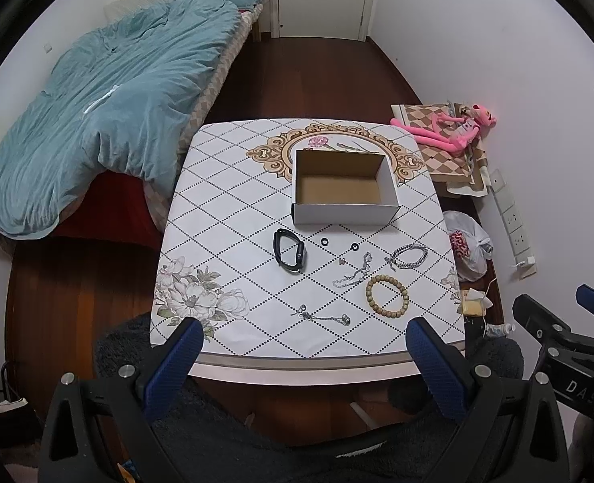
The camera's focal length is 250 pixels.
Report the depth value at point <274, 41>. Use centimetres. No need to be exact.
174 cm.

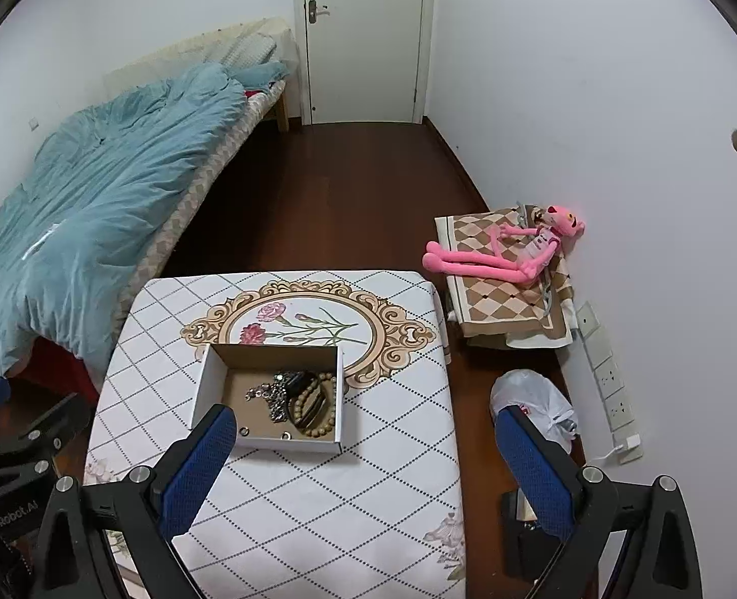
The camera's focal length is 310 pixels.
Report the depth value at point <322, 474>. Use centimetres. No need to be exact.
33 cm.

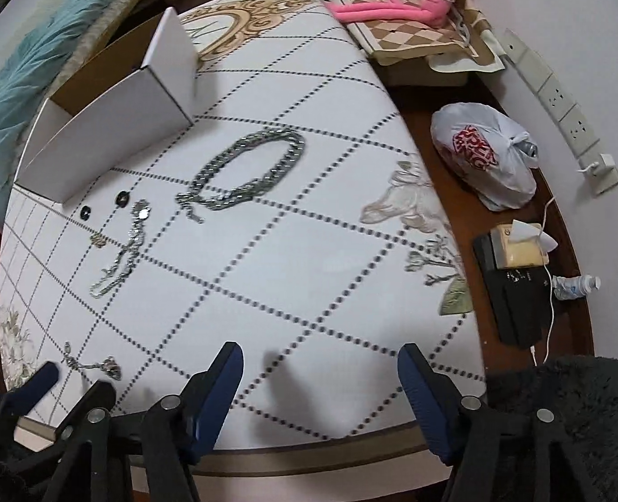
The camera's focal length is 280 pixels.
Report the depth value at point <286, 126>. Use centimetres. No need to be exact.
17 cm.

